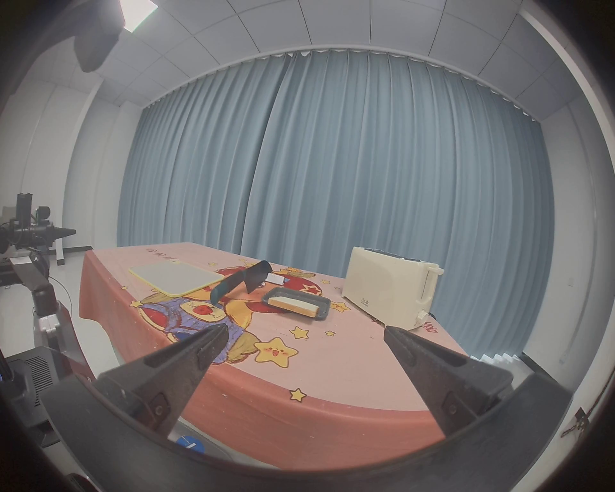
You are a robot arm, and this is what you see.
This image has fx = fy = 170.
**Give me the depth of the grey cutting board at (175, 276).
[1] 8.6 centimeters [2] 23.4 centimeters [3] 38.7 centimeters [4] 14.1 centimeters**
[3] 38.7 centimeters

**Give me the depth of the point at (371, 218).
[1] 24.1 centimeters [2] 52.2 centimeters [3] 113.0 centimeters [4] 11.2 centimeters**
[3] 113.0 centimeters

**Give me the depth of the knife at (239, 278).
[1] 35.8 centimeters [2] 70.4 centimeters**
[1] 35.8 centimeters

